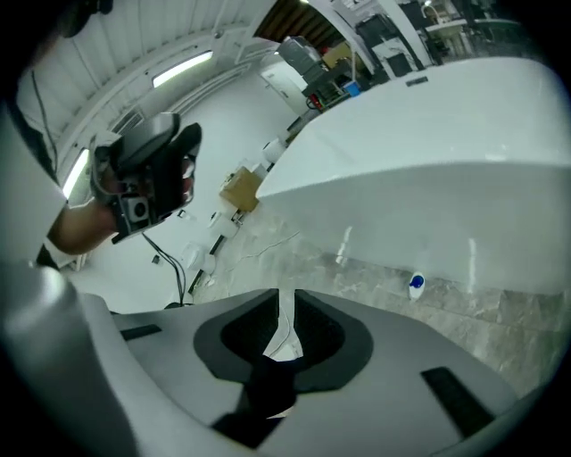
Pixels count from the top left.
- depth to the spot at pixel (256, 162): 10.8 ft
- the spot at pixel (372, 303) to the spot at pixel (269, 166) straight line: 11.9 ft
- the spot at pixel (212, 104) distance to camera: 8.1 ft
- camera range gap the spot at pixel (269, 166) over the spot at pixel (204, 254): 3.8 ft
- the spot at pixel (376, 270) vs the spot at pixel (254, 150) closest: the spot at pixel (376, 270)
